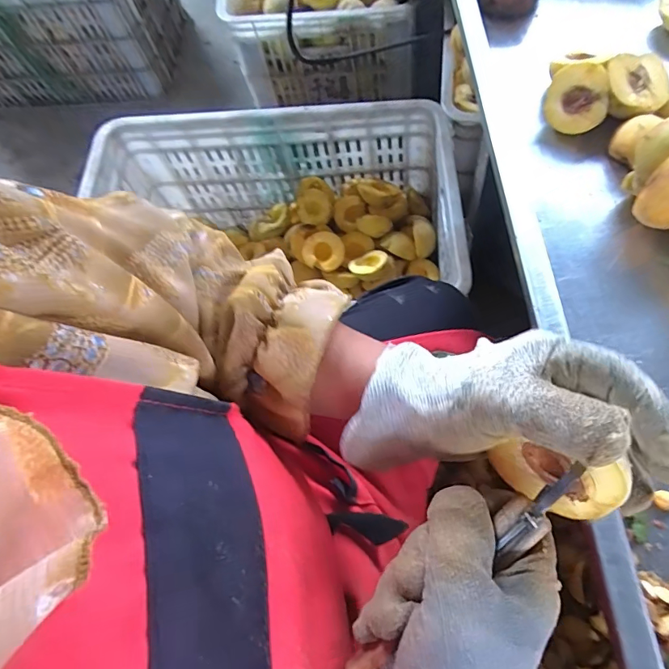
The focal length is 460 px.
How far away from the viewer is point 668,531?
30.0 cm

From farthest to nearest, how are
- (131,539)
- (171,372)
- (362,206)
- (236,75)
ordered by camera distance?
1. (236,75)
2. (362,206)
3. (171,372)
4. (131,539)

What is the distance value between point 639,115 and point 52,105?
4.282 ft

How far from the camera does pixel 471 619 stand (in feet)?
0.558

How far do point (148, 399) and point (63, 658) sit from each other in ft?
0.271

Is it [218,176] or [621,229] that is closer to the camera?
[621,229]

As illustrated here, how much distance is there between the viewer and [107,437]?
0.171m

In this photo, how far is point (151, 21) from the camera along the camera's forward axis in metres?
1.127

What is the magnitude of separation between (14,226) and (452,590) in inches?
8.41

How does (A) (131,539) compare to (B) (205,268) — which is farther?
(B) (205,268)

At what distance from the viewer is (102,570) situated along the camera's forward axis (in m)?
0.148

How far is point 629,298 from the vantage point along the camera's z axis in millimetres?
382

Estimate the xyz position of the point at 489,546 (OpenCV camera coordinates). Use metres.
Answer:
(0.068, 0.092, 0.189)

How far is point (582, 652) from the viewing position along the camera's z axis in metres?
0.470

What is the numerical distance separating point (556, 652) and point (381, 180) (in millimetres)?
725

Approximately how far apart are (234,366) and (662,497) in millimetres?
317

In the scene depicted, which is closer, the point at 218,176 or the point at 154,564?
the point at 154,564

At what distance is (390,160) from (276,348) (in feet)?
2.077

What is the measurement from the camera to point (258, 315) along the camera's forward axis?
265mm

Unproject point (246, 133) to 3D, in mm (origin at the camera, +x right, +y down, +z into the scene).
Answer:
(-131, -322, 757)

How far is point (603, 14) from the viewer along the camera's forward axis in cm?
54.5

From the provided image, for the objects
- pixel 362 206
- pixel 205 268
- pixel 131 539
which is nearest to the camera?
pixel 131 539

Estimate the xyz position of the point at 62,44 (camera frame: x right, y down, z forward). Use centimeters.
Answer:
(-56.7, -62.5, 108.1)
